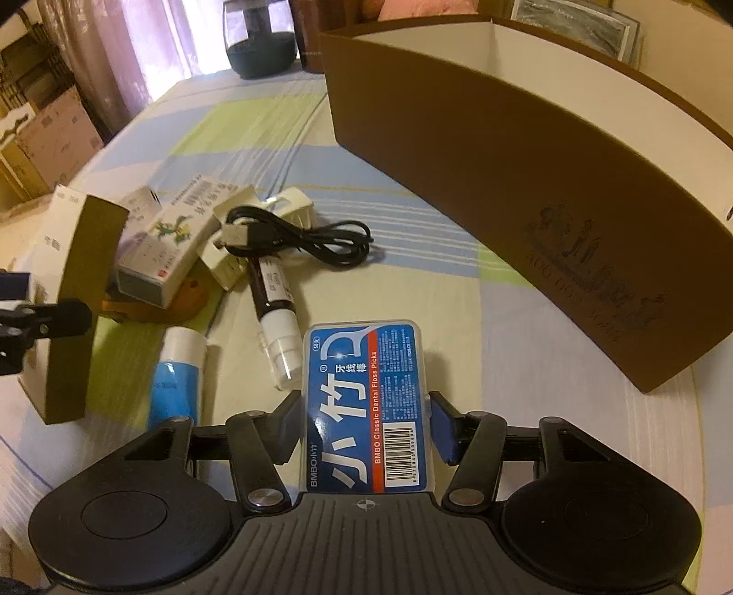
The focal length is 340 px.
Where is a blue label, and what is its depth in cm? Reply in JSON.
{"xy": [365, 445], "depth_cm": 11.8}
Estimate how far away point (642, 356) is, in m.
0.147
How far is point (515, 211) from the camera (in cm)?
17.9
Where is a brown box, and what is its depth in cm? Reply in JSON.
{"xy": [568, 162], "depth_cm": 12.7}
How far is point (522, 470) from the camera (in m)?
0.135
